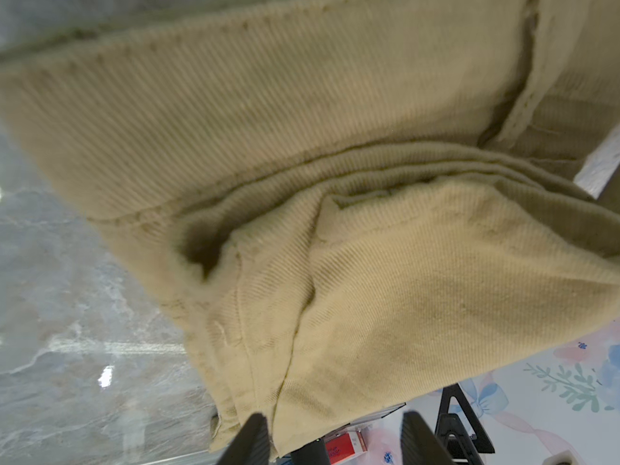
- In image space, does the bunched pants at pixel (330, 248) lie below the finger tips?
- No.
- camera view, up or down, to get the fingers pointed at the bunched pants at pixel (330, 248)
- Up.
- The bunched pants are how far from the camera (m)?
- 0.107 m.
